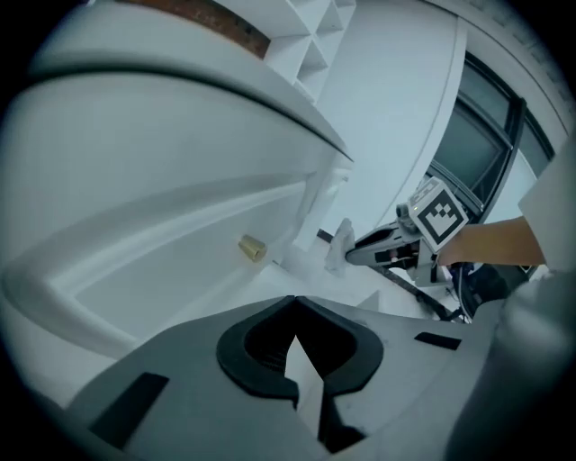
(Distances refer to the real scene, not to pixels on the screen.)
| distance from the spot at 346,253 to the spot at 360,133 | 1.017 m. |
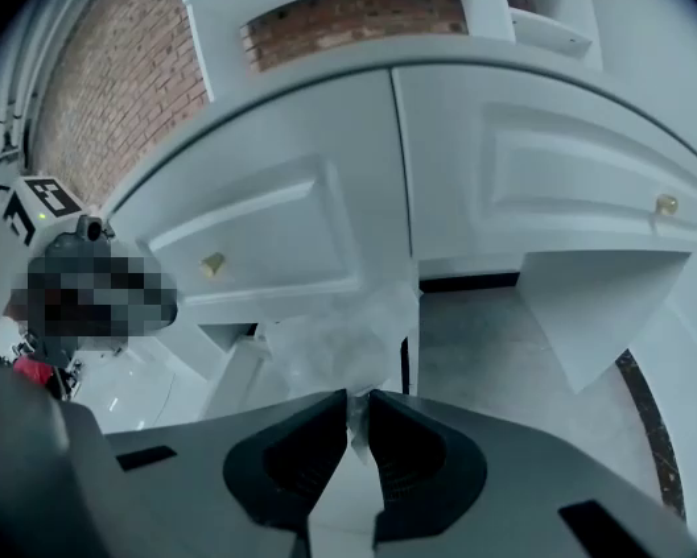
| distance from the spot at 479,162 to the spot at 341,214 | 0.109 m. |
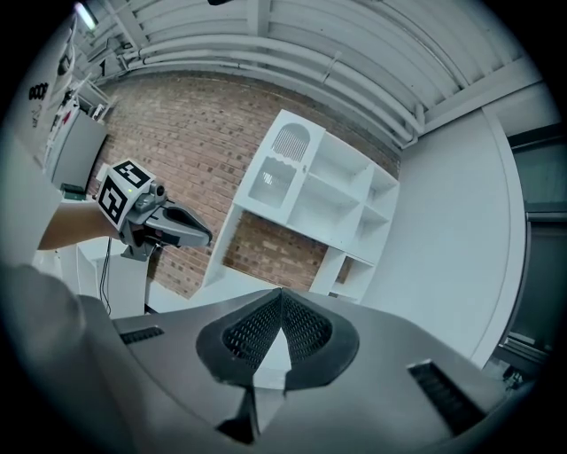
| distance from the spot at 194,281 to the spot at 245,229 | 0.623 m. |
